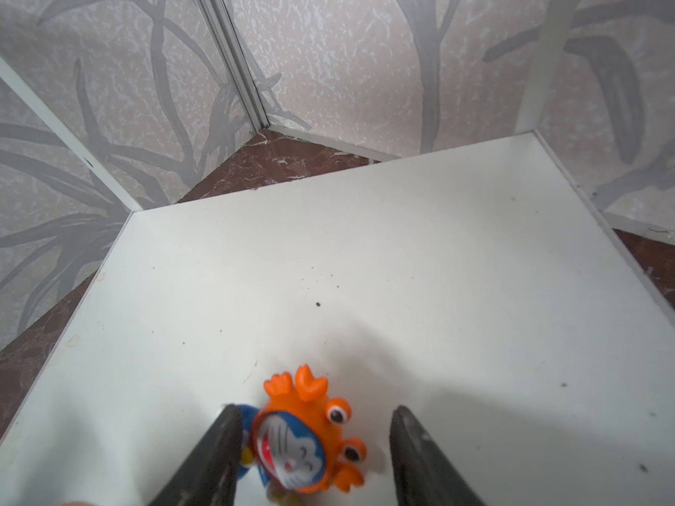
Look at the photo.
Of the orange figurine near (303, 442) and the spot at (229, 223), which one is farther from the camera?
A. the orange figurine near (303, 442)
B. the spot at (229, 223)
B
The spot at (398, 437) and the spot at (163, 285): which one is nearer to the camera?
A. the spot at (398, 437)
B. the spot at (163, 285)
A
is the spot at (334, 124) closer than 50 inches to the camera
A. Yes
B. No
A
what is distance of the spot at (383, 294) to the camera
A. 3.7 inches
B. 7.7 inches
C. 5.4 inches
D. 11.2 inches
C
